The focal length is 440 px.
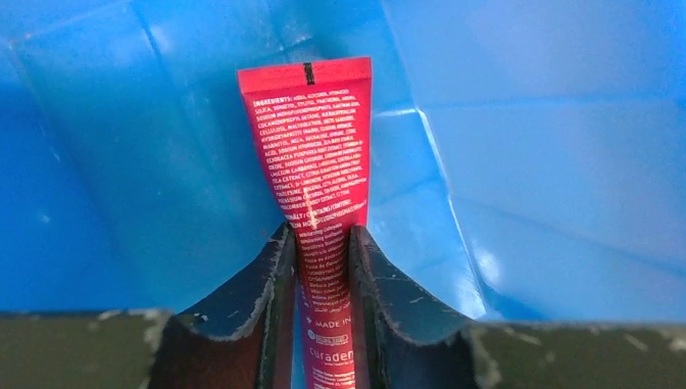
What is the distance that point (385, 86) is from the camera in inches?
6.62

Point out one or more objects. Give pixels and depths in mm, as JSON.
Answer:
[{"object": "red toothpaste tube", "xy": [317, 159], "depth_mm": 134}, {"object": "blue bin", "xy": [37, 169], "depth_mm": 123}]

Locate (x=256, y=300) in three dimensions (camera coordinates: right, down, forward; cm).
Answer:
(-1.7, 2.0, 8.5)

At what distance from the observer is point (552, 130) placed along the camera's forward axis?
0.375ft

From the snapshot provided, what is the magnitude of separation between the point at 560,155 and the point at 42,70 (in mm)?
160

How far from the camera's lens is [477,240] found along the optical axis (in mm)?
178

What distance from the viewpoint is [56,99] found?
5.55 inches

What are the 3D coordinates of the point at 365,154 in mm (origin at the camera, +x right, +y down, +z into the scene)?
(7, -13, 139)

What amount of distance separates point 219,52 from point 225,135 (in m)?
0.029

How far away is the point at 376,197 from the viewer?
0.576 ft

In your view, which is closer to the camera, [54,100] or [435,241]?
[54,100]

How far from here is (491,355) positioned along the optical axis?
38 millimetres

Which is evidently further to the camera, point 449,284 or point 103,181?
point 449,284

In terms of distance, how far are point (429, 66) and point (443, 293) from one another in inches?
3.70

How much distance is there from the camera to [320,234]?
13.8 centimetres

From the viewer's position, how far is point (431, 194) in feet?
0.589

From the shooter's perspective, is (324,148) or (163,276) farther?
(163,276)

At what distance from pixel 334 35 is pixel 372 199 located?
64 mm
